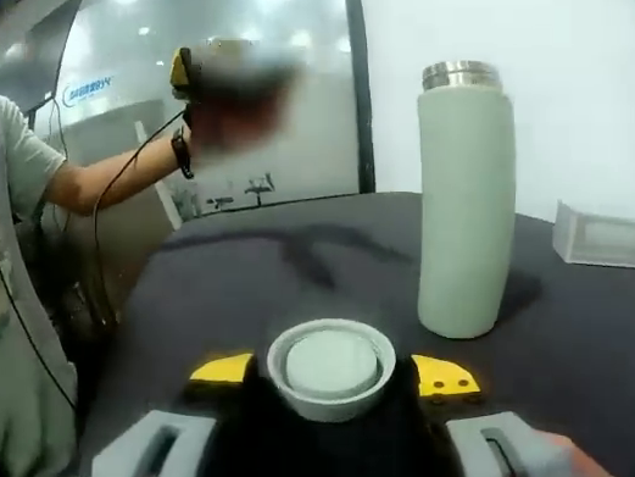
the black table at pixel [228, 283] depth estimate: 240 mm
camera depth of the round white lid at pixel [330, 367]: 107 mm
depth at point [391, 284]: 213 mm
dist point [402, 222] to the round white lid at pixel [330, 367]: 346 mm
point [226, 353] z distance from camera: 142 mm
farther item, point [301, 154] vs point [523, 223]: Point [301, 154]
point [468, 71] range from camera: 95 mm
range the black table at pixel [228, 283] to point [301, 154]: 749 mm
